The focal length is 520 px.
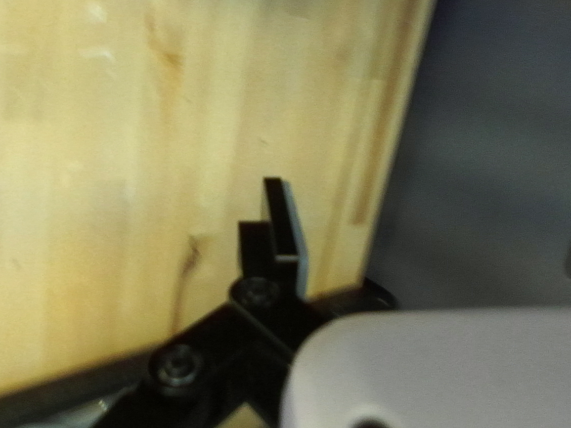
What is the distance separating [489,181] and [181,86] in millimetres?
438

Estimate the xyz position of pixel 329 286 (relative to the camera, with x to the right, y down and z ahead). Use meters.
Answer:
(0.045, 0.076, 0.557)

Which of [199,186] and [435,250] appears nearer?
[199,186]

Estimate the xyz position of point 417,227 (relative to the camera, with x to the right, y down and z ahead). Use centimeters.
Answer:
(17.2, 1.7, 71.3)

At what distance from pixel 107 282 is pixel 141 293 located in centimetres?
3.2

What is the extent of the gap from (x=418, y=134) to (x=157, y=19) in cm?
46.3

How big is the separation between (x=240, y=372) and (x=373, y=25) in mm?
408

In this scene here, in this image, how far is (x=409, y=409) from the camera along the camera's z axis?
0.230 feet

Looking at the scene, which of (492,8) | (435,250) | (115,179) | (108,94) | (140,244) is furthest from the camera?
(435,250)

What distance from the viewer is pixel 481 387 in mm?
73

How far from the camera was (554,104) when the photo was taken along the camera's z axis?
59.7cm

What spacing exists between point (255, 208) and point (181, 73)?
0.455 feet

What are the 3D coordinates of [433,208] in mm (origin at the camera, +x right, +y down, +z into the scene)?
(188, -7, 697)

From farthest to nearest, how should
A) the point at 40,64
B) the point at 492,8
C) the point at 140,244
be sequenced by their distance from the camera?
the point at 492,8 → the point at 140,244 → the point at 40,64

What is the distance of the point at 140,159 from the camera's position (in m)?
0.340

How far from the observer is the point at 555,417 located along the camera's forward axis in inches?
2.76

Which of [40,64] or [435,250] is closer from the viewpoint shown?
[40,64]

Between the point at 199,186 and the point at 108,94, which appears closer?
the point at 108,94

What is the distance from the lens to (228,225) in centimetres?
42.1

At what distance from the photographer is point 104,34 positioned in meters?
0.291

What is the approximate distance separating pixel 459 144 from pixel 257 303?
24.18 inches

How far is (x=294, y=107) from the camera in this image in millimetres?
422

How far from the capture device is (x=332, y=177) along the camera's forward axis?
492mm
